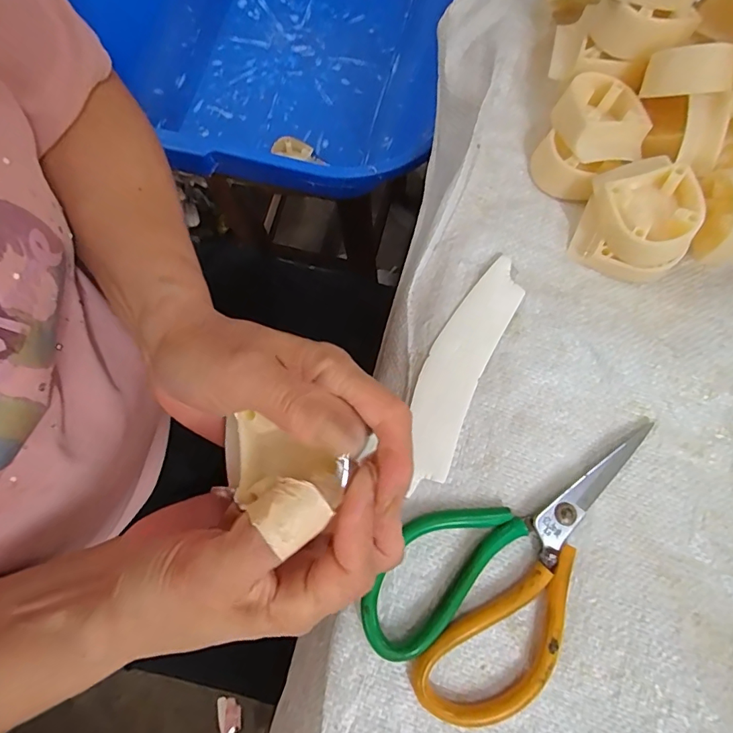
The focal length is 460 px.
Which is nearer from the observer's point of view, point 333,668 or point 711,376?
point 333,668

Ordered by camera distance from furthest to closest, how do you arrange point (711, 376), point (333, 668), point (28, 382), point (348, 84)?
1. point (348, 84)
2. point (711, 376)
3. point (333, 668)
4. point (28, 382)

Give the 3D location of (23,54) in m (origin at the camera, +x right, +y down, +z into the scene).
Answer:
(-0.155, -0.141, 0.206)

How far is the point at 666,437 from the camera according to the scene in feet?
0.898

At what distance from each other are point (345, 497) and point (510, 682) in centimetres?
16.2

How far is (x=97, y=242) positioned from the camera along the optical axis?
22.2 centimetres

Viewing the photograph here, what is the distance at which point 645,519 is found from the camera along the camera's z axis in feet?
0.861

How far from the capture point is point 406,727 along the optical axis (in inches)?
9.25

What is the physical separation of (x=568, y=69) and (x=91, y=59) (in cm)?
28.4

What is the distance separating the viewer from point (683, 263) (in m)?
0.301

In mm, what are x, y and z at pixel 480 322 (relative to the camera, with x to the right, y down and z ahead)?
(71, -27, 283)

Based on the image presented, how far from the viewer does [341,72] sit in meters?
0.635

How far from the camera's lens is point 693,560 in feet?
0.845

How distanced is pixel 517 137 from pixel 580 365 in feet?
0.535

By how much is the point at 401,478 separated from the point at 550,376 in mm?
152

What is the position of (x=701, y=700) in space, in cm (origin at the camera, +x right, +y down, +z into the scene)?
(17.1, 17.0, 23.3)

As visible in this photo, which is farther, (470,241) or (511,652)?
(470,241)

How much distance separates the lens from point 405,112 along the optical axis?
2.034 ft

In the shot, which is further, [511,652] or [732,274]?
[732,274]

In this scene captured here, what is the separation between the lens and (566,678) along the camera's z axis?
0.242 meters

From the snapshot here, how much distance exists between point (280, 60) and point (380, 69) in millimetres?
142

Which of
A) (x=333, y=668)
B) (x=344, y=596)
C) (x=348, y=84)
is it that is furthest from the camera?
(x=348, y=84)

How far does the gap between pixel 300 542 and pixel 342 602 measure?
0.030m
